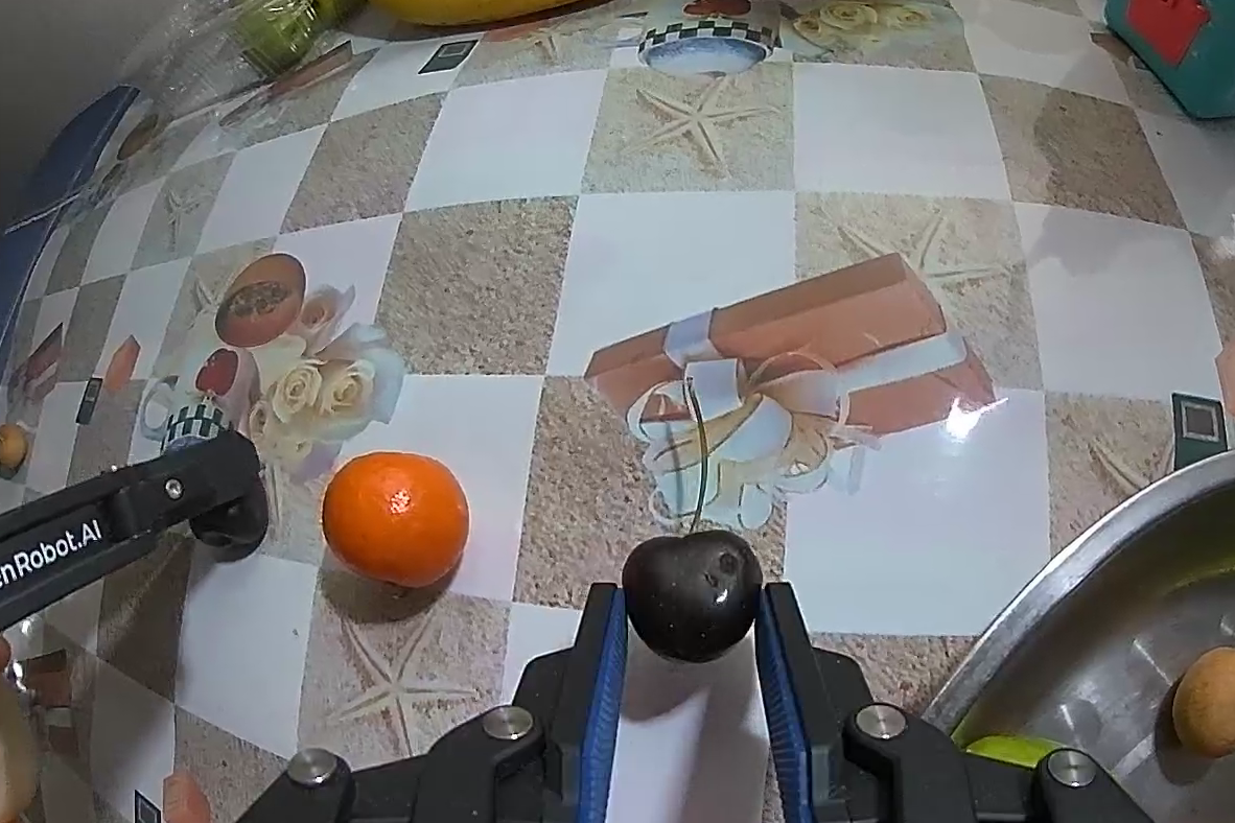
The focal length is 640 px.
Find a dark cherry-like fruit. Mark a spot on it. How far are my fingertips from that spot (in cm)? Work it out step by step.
Where the fingertips would meet: pixel (688, 614), depth ≈ 12.9 cm
Dark cherry-like fruit: pixel (689, 589), depth ≈ 11.6 cm
Forward = object depth − fingertip depth = 11.6 − 12.9 = -1.3 cm
Right of the fingertips ≈ 0.0 cm
Down from the fingertips ≈ -0.9 cm
Distance = √(forward² + right² + down²) = √((-1.3)² + 0.0² + (-0.9)²) = 1.6 cm
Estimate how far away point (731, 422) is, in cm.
16.1
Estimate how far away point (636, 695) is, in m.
0.143
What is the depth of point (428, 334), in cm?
18.5
